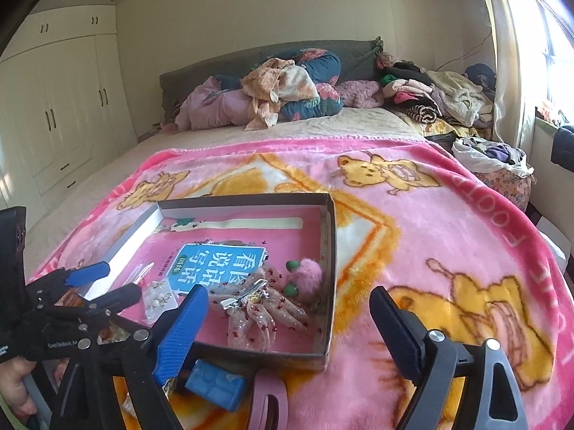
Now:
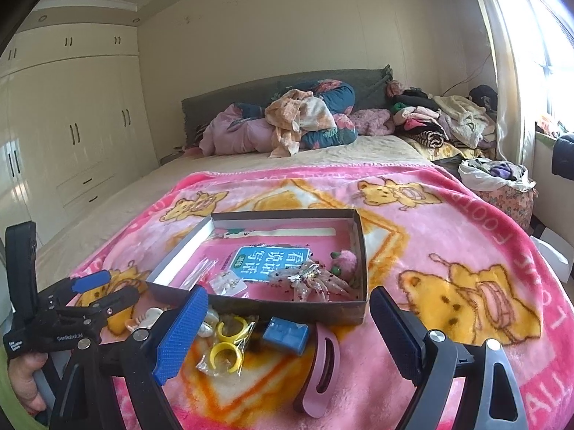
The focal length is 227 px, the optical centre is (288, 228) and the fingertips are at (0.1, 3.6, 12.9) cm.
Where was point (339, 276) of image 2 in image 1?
[295, 300]
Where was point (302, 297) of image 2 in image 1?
[237, 334]
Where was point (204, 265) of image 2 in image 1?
[138, 271]
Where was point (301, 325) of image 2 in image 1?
[233, 376]
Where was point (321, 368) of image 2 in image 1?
out of view
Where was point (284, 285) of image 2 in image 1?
[218, 309]
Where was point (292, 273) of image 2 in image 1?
[230, 294]
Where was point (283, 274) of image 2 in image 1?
[219, 294]
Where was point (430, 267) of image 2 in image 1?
[428, 281]
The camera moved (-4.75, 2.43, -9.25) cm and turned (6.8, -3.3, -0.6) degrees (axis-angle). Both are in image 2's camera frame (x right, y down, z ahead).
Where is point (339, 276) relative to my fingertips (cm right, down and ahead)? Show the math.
Same point in image 1: (295, 300)
Lens distortion: small
Corrected for the turn = (295, 300) rotated by (-6.8, 3.3, 0.6) degrees = (308, 331)
Parallax in y = 331 - 276 = 55 px
Pixels from centre = 331 - 228 = 103 px
Depth = (focal length · move down - pixels from centre · move ahead) / parallax = (227 · 2.43 - 103 · (-9.25)) / 55 = (551.61 - (-952.75)) / 55 = 1504.36 / 55 = 27.4 cm
Right of the camera ≈ 6.4 cm
Down from the camera ≈ 6.0 cm
Offset = (right, down, depth) - fingertips = (6.4, 6.0, 27.4) - (0.1, 3.6, 12.9) = (6.3, 2.4, 14.5) cm
If I closed now, would that point be between the fingertips? no
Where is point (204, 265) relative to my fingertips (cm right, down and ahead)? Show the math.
Same point in image 1: (138, 271)
Lens distortion: too large to triangulate
Depth ≈ 34.2 cm
Right of the camera ≈ -13.5 cm
Down from the camera ≈ 6.0 cm
Offset = (right, down, depth) - fingertips = (-13.5, 6.0, 34.2) - (0.1, 3.6, 12.9) = (-13.6, 2.4, 21.3) cm
If I closed now, would that point be between the fingertips? no
